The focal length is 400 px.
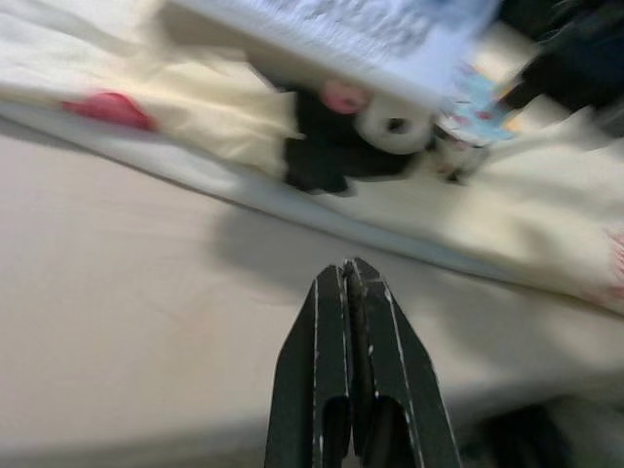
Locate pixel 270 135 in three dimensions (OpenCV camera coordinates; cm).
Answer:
(-3.5, -7.3, 28.9)

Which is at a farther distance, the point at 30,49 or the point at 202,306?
the point at 30,49

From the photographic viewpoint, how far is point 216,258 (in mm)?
259

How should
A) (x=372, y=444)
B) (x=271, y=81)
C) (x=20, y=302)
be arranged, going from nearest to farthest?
(x=372, y=444) → (x=20, y=302) → (x=271, y=81)

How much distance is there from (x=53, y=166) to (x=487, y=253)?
0.304 m

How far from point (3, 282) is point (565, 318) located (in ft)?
1.206

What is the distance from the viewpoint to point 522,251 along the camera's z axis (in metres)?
0.300

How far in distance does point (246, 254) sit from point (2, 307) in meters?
0.134

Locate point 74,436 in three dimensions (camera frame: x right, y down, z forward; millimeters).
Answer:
(-120, 98, 195)

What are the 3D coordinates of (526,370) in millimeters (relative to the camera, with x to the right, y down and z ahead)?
(135, 87, 262)

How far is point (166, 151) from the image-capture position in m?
0.276

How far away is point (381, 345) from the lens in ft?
0.241

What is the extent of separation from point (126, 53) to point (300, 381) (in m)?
0.296

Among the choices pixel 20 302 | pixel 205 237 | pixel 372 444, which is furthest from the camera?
pixel 205 237

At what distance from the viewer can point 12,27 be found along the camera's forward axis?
0.271m

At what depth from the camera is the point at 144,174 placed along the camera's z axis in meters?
0.278

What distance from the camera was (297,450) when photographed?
6.0 cm

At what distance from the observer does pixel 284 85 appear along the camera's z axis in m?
0.302

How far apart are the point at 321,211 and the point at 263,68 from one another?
0.120 meters

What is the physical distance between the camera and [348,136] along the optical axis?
0.305 meters

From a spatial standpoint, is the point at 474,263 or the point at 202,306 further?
the point at 474,263

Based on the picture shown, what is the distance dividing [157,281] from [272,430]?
201mm

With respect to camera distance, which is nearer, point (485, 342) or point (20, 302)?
point (20, 302)
